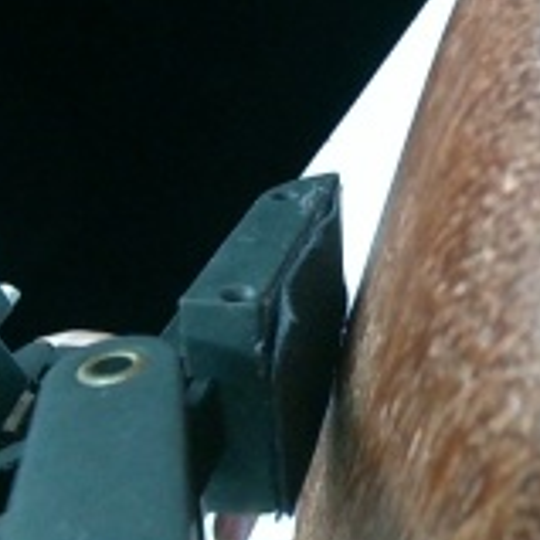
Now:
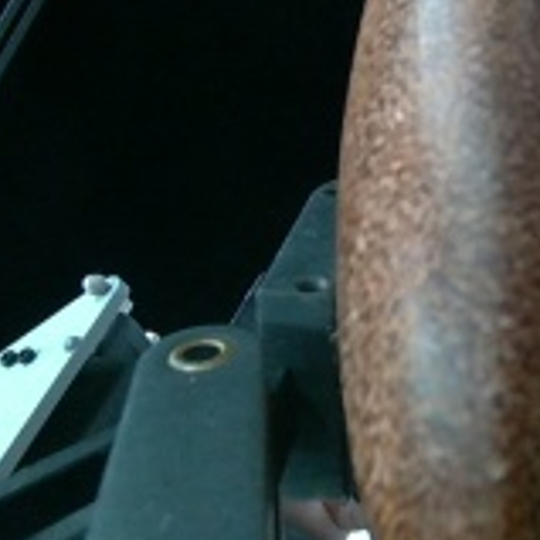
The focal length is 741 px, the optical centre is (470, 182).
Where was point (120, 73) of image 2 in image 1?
out of view
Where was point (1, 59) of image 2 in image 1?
out of view
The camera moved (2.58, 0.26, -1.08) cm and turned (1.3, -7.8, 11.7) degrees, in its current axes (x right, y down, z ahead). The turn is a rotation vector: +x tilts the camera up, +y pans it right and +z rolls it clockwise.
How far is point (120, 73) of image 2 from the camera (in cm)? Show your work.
Same point in image 1: out of view, so can't triangulate
Depth ≈ 115.9 cm
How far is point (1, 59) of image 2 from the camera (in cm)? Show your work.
Same point in image 1: out of view, so can't triangulate
Depth ≈ 105.6 cm
